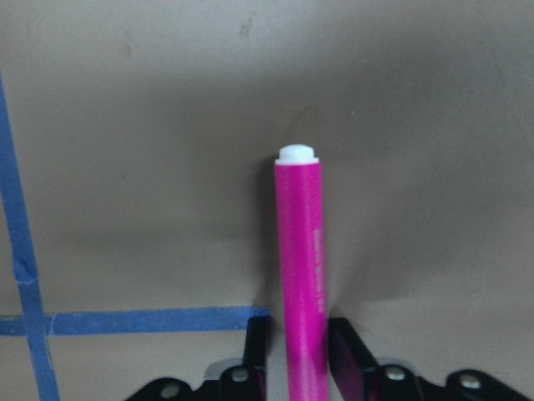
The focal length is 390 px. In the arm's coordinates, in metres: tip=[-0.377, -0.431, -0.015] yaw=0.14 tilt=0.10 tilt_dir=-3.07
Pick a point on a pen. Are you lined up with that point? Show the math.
Pen: at (297, 167)
Spot straight below the gripper: (299, 340)
Offset right in the image ~ 0.001 m
Offset up in the image ~ 0.072 m
Image right, in the arm's axes = (cos(yaw), sin(yaw)) = (cos(0.14), sin(0.14)) = (0.990, 0.140)
Image up, in the arm's axes = (-sin(yaw), cos(yaw)) = (-0.140, 0.990)
Move = offset right * image right + offset up * image up = 0.001 * (0.990, 0.140) + 0.072 * (-0.140, 0.990) = (-0.009, 0.071) m
Target = tip + move = (-0.377, -0.431) + (-0.009, 0.071) = (-0.386, -0.360) m
Length of the move = sqrt((-0.009)**2 + 0.071**2) = 0.072 m
Lined up (within 0.02 m)? 0.072 >= 0.02, so no
